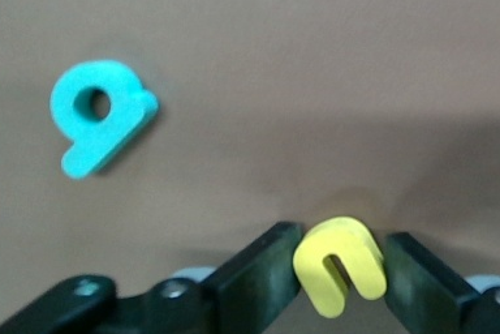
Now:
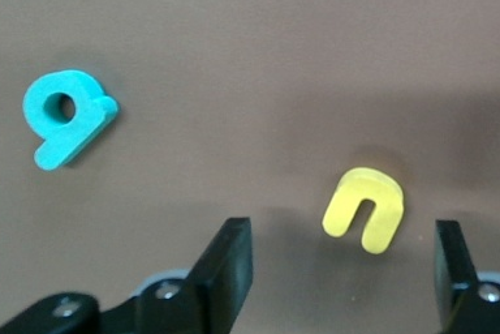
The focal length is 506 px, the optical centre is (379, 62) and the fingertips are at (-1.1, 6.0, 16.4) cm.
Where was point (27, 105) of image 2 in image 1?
[56, 101]
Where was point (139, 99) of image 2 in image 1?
[183, 95]
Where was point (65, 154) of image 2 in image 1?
[96, 160]
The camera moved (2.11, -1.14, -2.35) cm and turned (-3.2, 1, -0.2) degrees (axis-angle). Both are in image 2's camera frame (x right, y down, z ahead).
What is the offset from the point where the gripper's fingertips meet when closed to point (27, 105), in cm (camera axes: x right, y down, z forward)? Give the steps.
Same point in image 1: (56, 101)
Lens distortion: small
Corrected for the turn = (56, 101) rotated by (3.2, -1, 0.2) degrees = (44, 72)
Shift in y = 72 - 105 = -33 px
Pixels from centre = 72 - 62 = 10 px
Depth = (focal length * move down - pixels from centre * move ahead) / shift = (506 * (-1.14) - 10 * (-2.35)) / (-33) = (-576.84 - (-23.5)) / (-33) = -553.34 / (-33) = 16.8 cm
Right of the camera = (x - centre x) * depth / focal length = (27 - 379) * 16.8 / 506 = -11.7 cm
Down from the camera = (y - centre y) * depth / focal length = (105 - 62) * 16.8 / 506 = 1.4 cm
From the fingertips = (right, down, depth) - fingertips = (-11.7, 1.4, 16.8) - (-1.1, 6.0, 16.4) = (-10.6, -4.6, 0.4) cm
Would the fingertips close on that exact spot? no
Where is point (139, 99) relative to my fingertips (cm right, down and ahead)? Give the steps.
Same point in image 1: (183, 95)
Lens distortion: small
Corrected for the turn = (183, 95) rotated by (3.2, -1, 0.2) degrees = (173, 66)
Shift in x = 173 - 139 = 34 px
Pixels from centre = 173 - 379 = -206 px
Depth = (focal length * move right - pixels from centre * move ahead) / shift = (506 * 2.11 - (-206) * (-2.35)) / 34 = (1067.66 - 484.1) / 34 = 583.56 / 34 = 17.2 cm
Right of the camera = (x - centre x) * depth / focal length = (139 - 379) * 17.2 / 506 = -8.2 cm
Down from the camera = (y - centre y) * depth / focal length = (99 - 62) * 17.2 / 506 = 1.3 cm
From the fingertips = (right, down, depth) - fingertips = (-8.2, 1.3, 17.2) - (-1.1, 6.0, 16.4) = (-7.1, -4.7, 0.8) cm
Would the fingertips close on that exact spot? no
